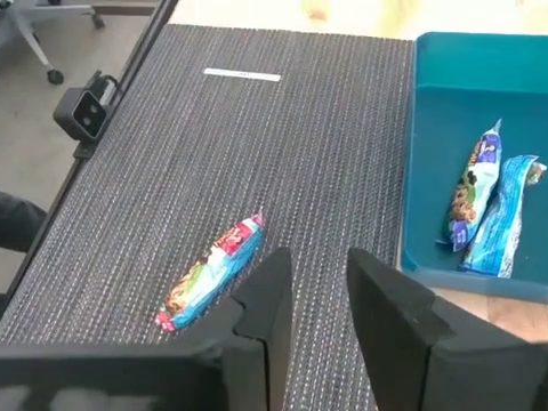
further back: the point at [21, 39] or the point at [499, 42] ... the point at [21, 39]
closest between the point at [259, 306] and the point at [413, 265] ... the point at [259, 306]
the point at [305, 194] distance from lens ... 38.2 centimetres
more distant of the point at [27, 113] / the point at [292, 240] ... the point at [27, 113]
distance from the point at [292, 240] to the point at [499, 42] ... 28.5 centimetres
